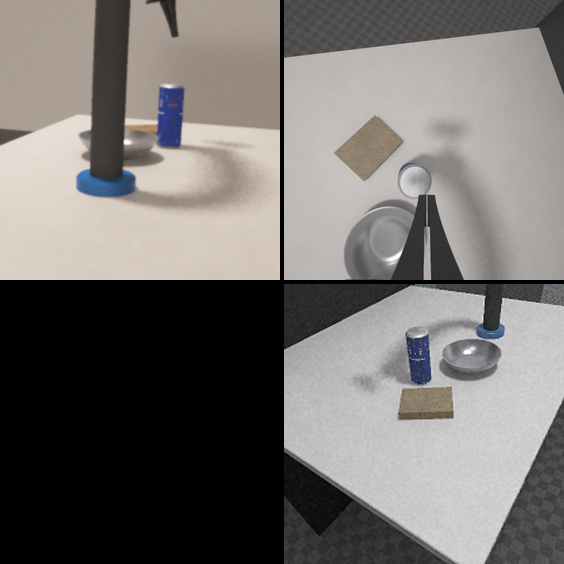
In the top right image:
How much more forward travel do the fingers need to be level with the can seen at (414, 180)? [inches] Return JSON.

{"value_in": 3.6}

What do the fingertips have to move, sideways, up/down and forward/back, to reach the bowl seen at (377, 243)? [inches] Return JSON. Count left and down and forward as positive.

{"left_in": 4.2, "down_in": 8.1, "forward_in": 6.3}

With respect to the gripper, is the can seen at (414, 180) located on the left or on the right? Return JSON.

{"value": "left"}

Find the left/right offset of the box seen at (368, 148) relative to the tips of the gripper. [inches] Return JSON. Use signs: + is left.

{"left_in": 5.0}

